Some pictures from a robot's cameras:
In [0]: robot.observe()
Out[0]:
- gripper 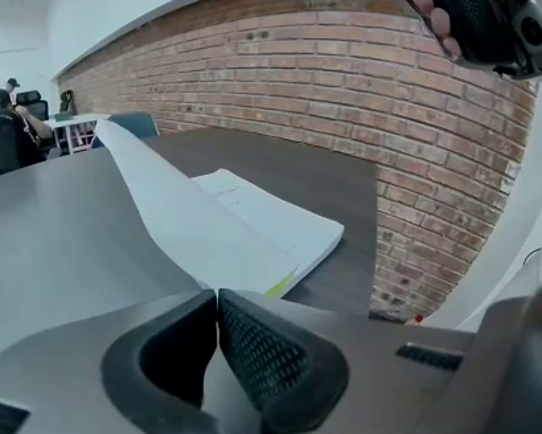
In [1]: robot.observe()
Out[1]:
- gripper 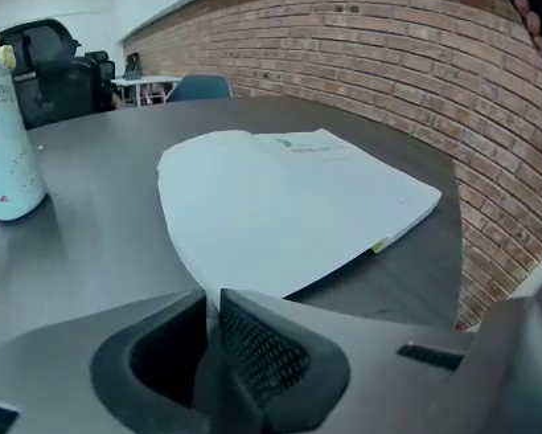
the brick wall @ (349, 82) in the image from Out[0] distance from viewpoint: 0.67 m
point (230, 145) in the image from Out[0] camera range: 0.67 m
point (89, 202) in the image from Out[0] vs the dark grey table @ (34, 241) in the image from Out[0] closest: the dark grey table @ (34, 241) in the image from Out[0]
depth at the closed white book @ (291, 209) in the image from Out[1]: 0.20 m
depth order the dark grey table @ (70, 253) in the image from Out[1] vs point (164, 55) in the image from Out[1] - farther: point (164, 55) in the image from Out[1]
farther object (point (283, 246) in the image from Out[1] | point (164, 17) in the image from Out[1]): point (164, 17) in the image from Out[1]
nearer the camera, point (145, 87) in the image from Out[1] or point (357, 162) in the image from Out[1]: point (357, 162) in the image from Out[1]
